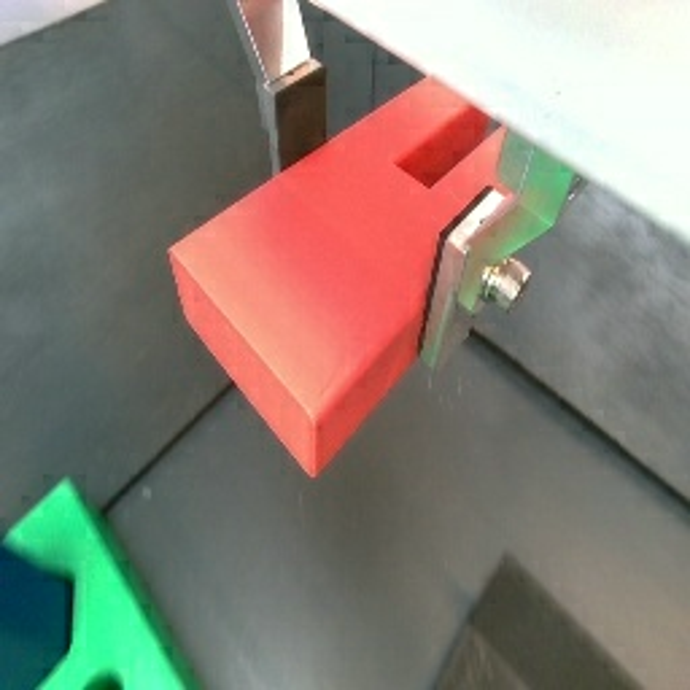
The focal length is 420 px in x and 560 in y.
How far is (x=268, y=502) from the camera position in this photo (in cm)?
29.1

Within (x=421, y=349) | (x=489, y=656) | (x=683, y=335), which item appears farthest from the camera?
(x=683, y=335)

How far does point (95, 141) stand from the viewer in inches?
10.76

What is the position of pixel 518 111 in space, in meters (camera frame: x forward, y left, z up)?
(0.068, -0.030, 0.029)

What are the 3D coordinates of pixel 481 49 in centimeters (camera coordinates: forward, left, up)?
(6.9, -2.4, 3.7)

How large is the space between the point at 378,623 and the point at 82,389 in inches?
8.63

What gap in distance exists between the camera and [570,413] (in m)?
0.323

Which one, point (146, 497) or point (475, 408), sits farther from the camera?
point (475, 408)

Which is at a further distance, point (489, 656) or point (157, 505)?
point (157, 505)

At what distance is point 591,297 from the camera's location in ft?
1.014

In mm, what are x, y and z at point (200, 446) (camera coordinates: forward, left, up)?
(310, 100, -54)

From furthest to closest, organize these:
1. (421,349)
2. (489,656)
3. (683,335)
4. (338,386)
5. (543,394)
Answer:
(543,394) > (683,335) > (489,656) > (421,349) > (338,386)

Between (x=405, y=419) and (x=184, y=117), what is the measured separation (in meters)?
0.232

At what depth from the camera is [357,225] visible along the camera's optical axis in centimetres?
14.3

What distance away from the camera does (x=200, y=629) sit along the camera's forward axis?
25.4 cm

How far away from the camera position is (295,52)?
0.148 meters

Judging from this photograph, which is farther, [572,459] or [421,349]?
[572,459]

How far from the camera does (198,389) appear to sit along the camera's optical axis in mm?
313

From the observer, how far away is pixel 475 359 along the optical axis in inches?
13.64

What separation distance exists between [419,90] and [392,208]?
74mm

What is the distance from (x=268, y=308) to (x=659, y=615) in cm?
29.0

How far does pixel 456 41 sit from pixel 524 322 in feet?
0.950

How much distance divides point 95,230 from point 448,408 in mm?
266
